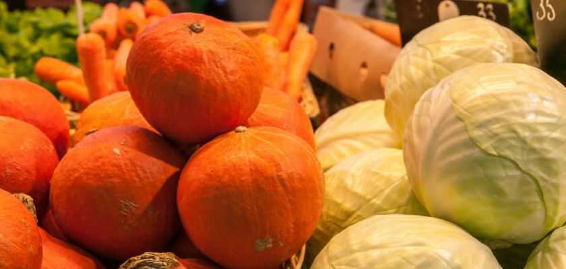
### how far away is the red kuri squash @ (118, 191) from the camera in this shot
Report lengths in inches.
35 inches

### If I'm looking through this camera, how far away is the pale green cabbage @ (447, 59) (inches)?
40 inches

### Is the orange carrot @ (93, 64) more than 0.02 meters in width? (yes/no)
yes

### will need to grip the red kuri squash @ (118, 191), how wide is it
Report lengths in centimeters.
15 centimeters

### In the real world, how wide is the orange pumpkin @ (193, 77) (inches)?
6 inches

